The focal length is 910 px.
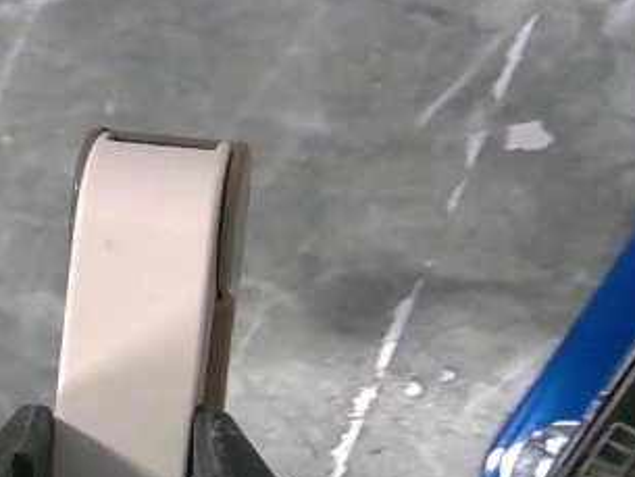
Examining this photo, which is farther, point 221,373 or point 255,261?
point 255,261

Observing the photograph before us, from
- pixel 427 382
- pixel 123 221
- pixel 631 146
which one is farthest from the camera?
pixel 427 382

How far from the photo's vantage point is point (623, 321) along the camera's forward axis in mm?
182

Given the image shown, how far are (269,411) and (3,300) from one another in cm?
9.2

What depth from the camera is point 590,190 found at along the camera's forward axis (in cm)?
19.2

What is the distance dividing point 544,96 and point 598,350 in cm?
5.2

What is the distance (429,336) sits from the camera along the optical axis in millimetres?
207

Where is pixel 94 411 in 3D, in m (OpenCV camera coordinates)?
(-0.034, 0.027, 0.134)

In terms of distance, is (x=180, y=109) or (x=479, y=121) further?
(x=180, y=109)

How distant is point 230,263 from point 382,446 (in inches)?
3.40

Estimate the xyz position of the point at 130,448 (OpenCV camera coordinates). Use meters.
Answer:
(-0.029, 0.032, 0.135)

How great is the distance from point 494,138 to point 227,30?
0.068 metres

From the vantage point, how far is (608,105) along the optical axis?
18.9 centimetres

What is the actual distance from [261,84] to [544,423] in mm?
99

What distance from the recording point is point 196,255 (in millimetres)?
137

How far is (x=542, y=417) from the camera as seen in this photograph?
0.627 ft

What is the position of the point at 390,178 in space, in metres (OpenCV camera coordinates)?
(0.015, -0.013, 0.208)

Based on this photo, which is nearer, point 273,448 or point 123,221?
point 123,221

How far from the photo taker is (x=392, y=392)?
0.212 m

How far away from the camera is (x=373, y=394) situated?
21.5 centimetres

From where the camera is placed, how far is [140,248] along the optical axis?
13.6 centimetres

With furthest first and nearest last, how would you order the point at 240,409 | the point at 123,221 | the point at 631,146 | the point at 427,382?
the point at 240,409 > the point at 427,382 > the point at 631,146 > the point at 123,221

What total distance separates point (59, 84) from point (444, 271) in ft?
0.379
